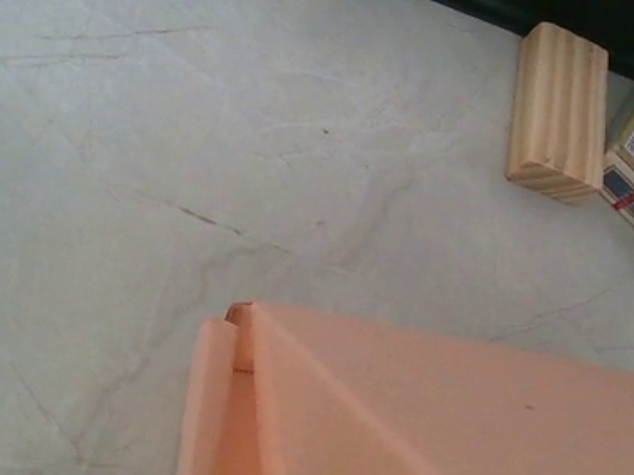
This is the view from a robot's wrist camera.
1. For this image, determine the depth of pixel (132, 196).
18.0 cm
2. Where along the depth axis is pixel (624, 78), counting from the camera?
25.9 cm
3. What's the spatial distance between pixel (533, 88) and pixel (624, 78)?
6.2 cm
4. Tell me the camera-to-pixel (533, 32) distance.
23.8 cm
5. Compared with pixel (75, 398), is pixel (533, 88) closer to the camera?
no
